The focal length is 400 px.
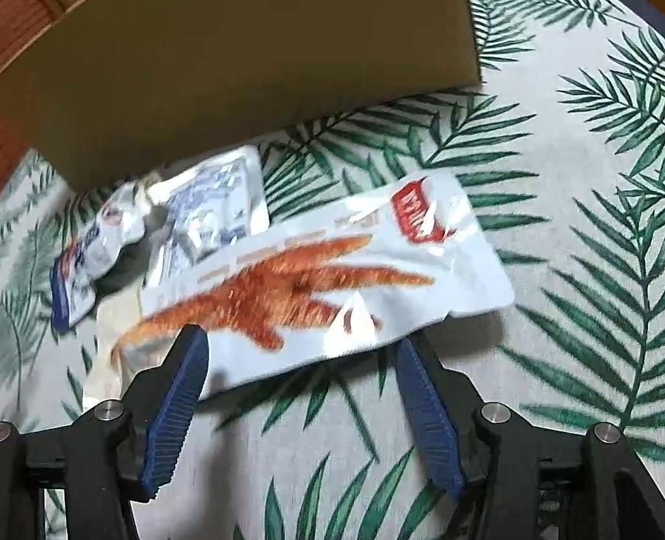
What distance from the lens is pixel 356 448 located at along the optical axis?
0.118 m

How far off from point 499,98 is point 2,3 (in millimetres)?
1177

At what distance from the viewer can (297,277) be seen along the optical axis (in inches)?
5.41

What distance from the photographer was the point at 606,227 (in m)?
0.126

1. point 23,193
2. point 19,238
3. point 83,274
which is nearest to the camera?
point 83,274

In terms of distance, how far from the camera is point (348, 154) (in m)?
0.191

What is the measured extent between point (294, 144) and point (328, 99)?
0.102ft

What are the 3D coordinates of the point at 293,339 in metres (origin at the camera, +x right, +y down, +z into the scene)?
(-0.012, 0.023, 0.129)

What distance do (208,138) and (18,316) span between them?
0.187 meters

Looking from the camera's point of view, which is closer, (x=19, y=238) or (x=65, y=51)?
(x=65, y=51)

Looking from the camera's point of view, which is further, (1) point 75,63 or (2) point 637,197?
(1) point 75,63

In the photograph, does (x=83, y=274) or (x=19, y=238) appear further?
(x=19, y=238)

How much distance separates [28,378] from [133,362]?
0.112 meters

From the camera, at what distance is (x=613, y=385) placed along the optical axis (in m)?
0.099

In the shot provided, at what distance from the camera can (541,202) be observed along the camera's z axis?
14.1 cm

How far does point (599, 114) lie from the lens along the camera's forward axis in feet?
0.495

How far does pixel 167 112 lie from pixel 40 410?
0.617 feet

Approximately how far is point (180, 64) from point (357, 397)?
0.181 m

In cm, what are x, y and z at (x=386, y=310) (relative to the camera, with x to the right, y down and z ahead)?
(1.6, 1.2, 12.1)

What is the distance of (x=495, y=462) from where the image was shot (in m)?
0.067

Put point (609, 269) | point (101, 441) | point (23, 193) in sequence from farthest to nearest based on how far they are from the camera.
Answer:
point (23, 193), point (609, 269), point (101, 441)

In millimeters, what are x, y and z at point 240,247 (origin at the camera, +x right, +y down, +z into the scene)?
(-38, -9, 164)

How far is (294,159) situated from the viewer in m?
0.204
